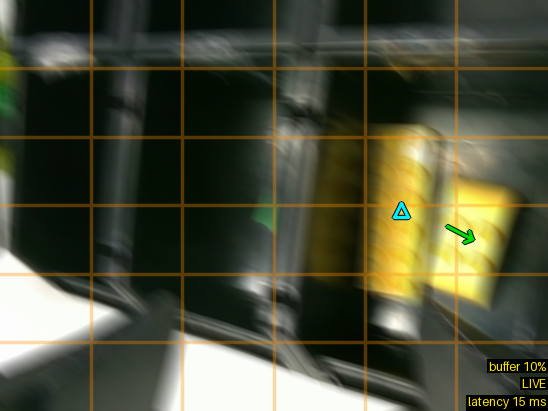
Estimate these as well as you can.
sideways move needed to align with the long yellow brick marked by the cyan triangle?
5.4 centimetres to the right
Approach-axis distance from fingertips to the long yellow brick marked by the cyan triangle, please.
11.6 centimetres
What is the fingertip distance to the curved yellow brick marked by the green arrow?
13.6 centimetres
